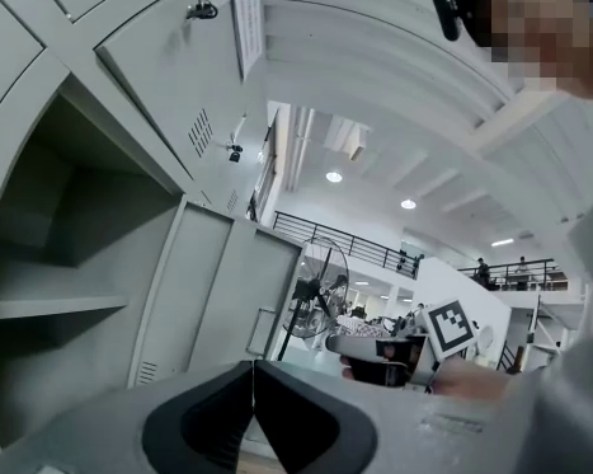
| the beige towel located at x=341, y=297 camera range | Not in this picture. |
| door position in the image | x=220, y=284 |
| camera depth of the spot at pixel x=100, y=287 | 24 centimeters. |
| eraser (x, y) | No eraser in view. |
